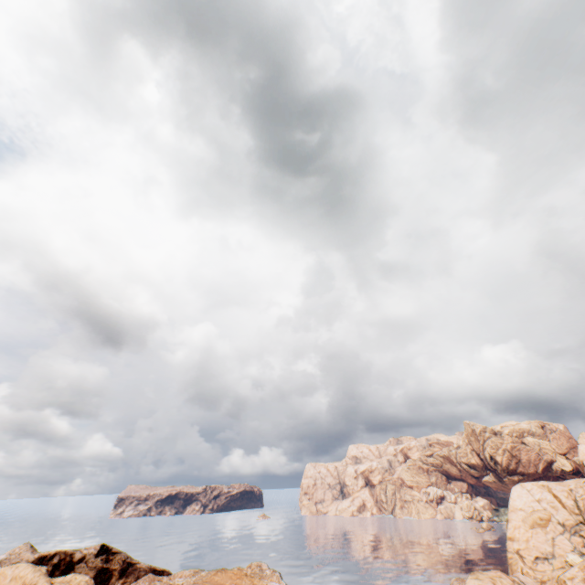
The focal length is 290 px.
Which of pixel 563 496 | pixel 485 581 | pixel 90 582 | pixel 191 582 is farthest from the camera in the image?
pixel 563 496

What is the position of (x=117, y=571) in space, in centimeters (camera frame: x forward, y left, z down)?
(6475, 3875, 6182)

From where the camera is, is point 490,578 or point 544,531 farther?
point 544,531

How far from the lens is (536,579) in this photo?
62.6 m

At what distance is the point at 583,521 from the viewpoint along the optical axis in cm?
6469

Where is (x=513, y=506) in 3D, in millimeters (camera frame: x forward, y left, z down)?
(76188, -57498, 55831)

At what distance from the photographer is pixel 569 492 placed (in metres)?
68.8

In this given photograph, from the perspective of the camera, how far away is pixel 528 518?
71.9 metres

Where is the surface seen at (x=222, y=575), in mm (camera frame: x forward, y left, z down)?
(37594, 8987, 36360)

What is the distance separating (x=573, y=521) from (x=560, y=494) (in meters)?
5.03

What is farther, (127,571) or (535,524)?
(535,524)

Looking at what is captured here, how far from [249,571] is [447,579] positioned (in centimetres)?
5097

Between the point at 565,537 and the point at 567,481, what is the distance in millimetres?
14002

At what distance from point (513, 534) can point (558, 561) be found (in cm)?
874

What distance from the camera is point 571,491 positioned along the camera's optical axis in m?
68.7

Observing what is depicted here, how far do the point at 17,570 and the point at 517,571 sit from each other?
324 feet

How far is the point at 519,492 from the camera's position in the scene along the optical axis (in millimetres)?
77438

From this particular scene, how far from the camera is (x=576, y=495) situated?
67375 millimetres

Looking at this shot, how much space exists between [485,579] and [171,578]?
4913 centimetres

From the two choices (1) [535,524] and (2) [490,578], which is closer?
(2) [490,578]

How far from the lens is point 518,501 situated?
250ft

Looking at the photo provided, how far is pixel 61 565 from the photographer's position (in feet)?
192

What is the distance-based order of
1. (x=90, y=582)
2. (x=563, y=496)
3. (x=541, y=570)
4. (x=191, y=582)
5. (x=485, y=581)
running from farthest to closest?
(x=563, y=496)
(x=541, y=570)
(x=90, y=582)
(x=485, y=581)
(x=191, y=582)
